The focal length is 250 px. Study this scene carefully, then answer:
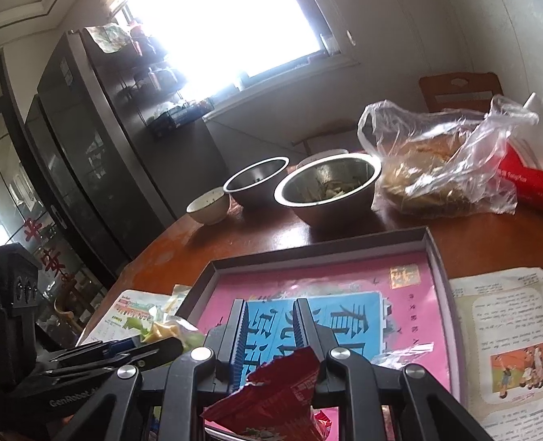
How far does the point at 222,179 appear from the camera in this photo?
4.644 feet

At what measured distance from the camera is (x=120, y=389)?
0.051m

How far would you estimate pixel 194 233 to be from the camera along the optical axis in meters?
0.594

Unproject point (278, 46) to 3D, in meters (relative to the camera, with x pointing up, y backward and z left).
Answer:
(0.956, -1.116, -0.037)

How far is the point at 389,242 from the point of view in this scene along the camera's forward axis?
0.262m

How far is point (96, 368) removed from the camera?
0.104 meters

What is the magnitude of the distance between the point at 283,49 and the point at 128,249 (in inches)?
54.55

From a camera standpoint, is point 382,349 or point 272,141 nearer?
point 382,349

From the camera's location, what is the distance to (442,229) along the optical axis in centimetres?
27.4

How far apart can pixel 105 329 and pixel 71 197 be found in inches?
46.95

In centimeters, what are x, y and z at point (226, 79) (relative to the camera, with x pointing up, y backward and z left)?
(83.0, -126.8, 26.0)

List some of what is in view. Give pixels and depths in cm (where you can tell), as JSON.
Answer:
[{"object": "red snack packet", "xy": [275, 399], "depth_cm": 6.2}, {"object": "red tissue box", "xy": [533, 176]}]

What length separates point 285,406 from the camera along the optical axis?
62 millimetres

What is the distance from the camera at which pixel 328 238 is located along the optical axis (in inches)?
14.29

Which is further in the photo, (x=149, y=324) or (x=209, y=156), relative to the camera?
(x=209, y=156)

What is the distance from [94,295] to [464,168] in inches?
87.68

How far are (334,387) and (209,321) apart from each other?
0.261m
